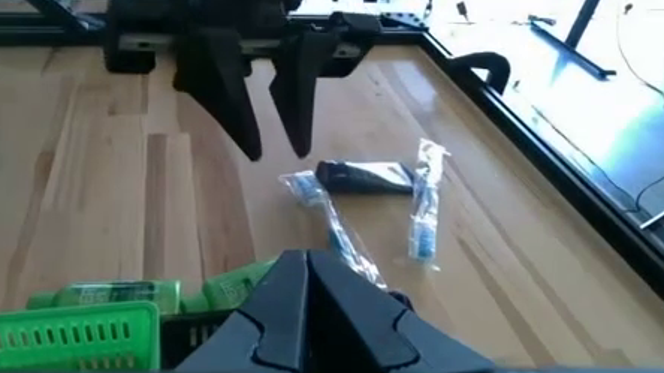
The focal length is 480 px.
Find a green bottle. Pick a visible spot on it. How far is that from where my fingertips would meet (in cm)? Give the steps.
Where the fingertips would meet: pixel (312, 264), depth ~ 10.9 cm
Green bottle: pixel (100, 288), depth ~ 31.9 cm
Ahead = object depth - fingertip depth = 31.9 - 10.9 = 21.0 cm
Right of the fingertips ~ -12.0 cm
Down from the fingertips ~ 5.2 cm
Total distance = sqrt(ahead**2 + right**2 + down**2) = sqrt(21.0**2 + (-12.0)**2 + 5.2**2) = 24.7 cm
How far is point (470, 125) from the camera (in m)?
0.57
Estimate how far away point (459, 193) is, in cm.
46.6
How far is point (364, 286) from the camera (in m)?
0.08
